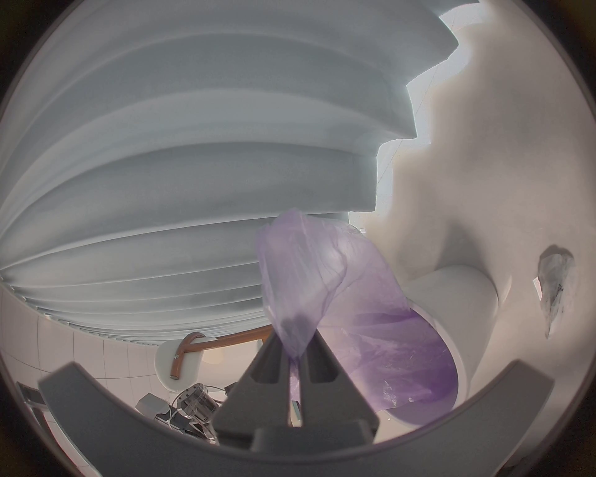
- Is the spot at pixel (354, 219) further away from the camera than the spot at pixel (382, 217)?
- Yes
- Which sits in front relative to the camera, the spot at pixel (227, 97) or the spot at pixel (439, 191)?
- The spot at pixel (227, 97)
- Does the camera see the spot at pixel (206, 118) at a greater distance than the spot at pixel (358, 197)?
- No
- How far does the camera sit from the spot at pixel (242, 174), in inches? Roughly is fine. Don't use digits.
- Eleven inches
- Estimate the real-world distance between the spot at pixel (354, 219) and the spot at pixel (206, 118). Give it in inches. Roughly is fine. Don't use digits.
- Twenty inches
